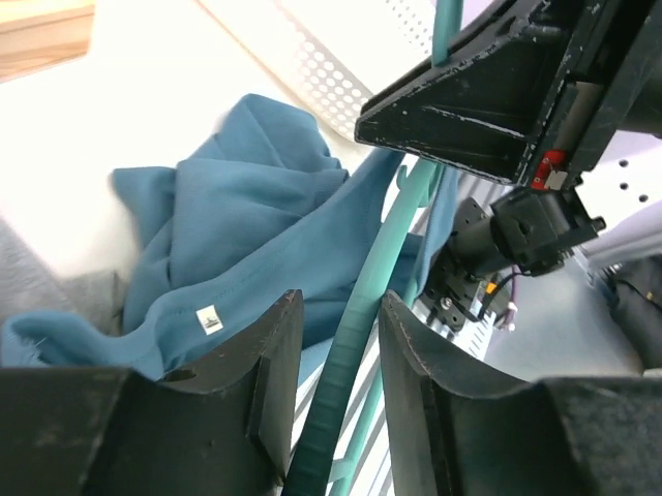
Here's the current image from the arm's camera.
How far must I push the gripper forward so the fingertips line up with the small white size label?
40 mm
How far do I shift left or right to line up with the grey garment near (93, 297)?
Left 146 mm
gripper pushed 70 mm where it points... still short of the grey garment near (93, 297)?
No
